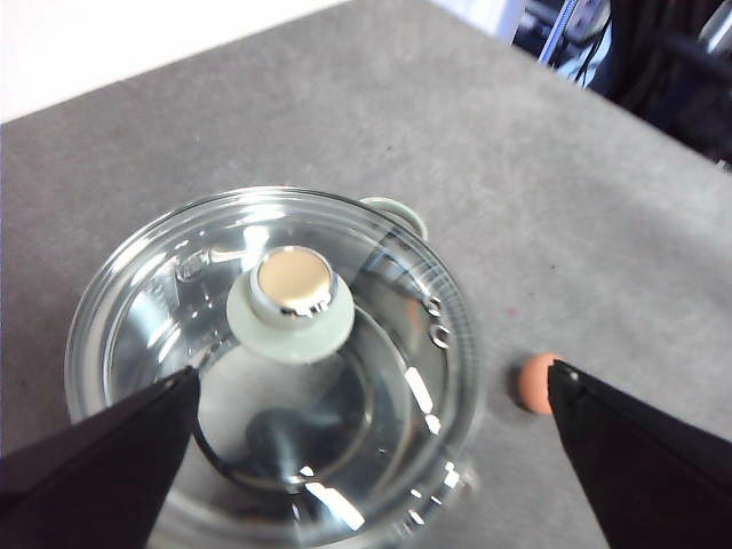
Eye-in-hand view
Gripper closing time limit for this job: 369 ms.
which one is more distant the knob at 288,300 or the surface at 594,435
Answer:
The knob at 288,300, I'd say.
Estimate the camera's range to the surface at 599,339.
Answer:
I'd say 52.7 cm.
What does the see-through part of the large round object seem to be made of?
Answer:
It looks like clear glass.
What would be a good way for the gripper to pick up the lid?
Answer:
Grip it gently but firmly by the raised knob in the middle and lift it straight up.
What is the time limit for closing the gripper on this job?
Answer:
The gripper closing time limit is 369 ms.
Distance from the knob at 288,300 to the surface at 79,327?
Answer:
Close to 12.9 cm.
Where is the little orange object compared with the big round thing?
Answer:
It is on the grey surface, to the right of the big round thing.
